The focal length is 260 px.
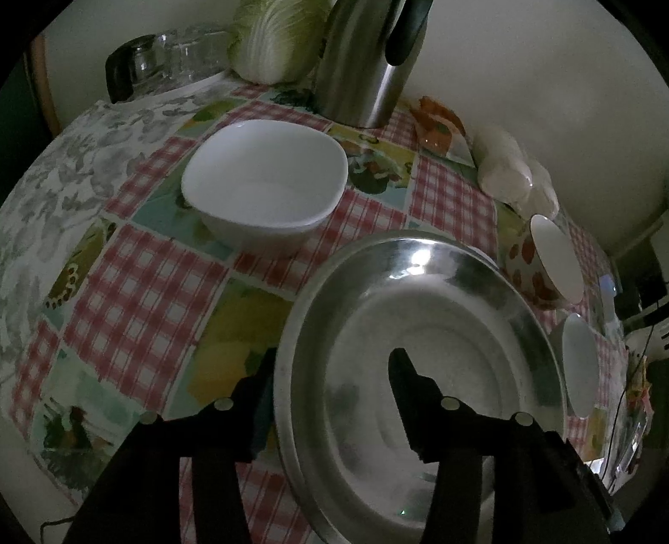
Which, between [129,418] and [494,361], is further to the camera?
[494,361]

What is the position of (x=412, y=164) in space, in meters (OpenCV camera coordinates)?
(0.097, -0.135, 0.298)

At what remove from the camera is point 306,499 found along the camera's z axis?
0.068 meters

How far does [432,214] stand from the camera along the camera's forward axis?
0.264 meters

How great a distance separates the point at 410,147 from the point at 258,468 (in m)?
0.385

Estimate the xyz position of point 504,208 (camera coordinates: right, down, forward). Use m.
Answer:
(0.246, -0.096, 0.314)

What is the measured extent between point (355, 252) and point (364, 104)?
25.3 cm

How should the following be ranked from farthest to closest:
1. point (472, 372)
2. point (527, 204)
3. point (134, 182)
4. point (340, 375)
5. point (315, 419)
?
point (527, 204) > point (134, 182) > point (472, 372) > point (340, 375) > point (315, 419)

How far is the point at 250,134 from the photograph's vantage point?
0.186m

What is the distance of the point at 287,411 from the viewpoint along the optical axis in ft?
0.292

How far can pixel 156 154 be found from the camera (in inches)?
8.92

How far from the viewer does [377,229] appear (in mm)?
238

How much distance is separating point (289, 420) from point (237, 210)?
0.580 feet

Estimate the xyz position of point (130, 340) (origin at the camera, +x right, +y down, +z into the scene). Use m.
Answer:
(-0.151, 0.048, 0.145)

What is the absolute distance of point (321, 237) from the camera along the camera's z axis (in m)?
0.220

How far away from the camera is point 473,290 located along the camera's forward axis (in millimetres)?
188

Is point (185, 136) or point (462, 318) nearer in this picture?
point (462, 318)

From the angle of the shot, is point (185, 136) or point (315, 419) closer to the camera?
point (315, 419)

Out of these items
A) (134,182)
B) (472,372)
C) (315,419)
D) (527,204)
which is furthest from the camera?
(527,204)

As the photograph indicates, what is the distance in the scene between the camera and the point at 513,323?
0.180 meters

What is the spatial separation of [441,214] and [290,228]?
0.194 metres

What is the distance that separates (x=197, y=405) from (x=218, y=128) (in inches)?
11.61

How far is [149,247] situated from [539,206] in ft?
1.545
